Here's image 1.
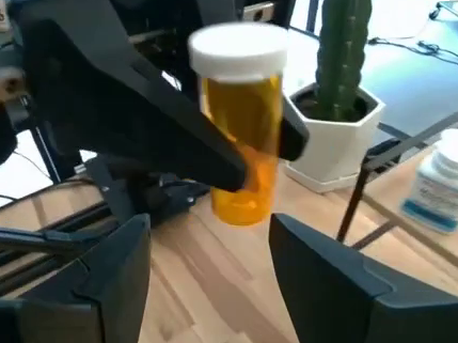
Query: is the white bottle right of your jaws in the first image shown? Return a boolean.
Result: true
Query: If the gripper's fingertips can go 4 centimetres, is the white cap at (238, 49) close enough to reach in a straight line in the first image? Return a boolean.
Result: false
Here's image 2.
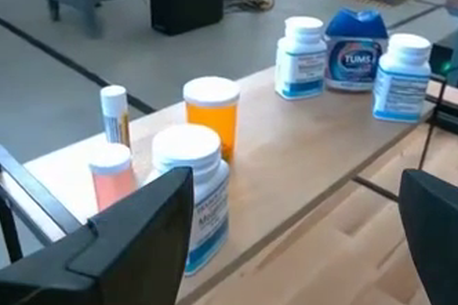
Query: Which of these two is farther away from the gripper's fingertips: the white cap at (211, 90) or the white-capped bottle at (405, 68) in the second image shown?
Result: the white-capped bottle
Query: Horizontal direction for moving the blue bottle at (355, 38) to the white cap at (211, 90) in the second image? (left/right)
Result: left
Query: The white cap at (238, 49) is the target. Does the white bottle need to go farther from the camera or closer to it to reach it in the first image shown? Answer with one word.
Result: closer
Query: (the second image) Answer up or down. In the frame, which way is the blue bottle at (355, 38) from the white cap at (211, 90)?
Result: up
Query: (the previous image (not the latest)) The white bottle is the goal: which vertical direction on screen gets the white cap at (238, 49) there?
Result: down
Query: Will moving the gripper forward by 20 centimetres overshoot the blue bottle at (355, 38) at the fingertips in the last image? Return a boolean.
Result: false
